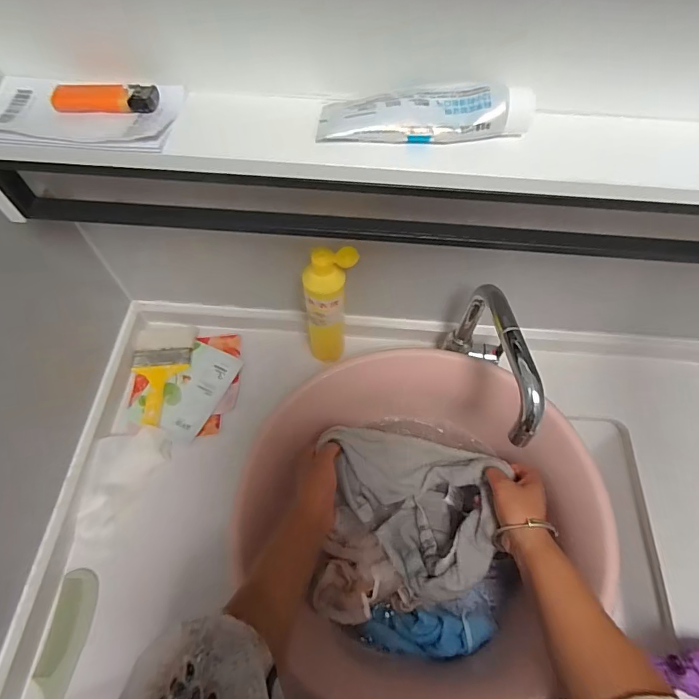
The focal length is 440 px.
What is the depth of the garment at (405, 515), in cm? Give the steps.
Edge pixels: (336, 472), (511, 472)
True size ≈ 22.9 cm
Size in pixels = 511 − 336 = 175 px
Depth = focal length × true size / size in pixels = 440 × 22.9 / 175 = 57.6 cm
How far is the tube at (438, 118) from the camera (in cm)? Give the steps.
Edge pixels: (317, 126), (535, 108)
True size ≈ 17.3 cm
Size in pixels = √((535 − 317)² + (126 − 108)²) = 219 px
Depth = focal length × true size / size in pixels = 440 × 17.3 / 219 = 34.8 cm
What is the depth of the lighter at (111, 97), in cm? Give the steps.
Edge pixels: (50, 99), (159, 99)
True size ≈ 9.0 cm
Size in pixels = 159 − 50 = 109 px
Depth = focal length × true size / size in pixels = 440 × 9.0 / 109 = 36.3 cm
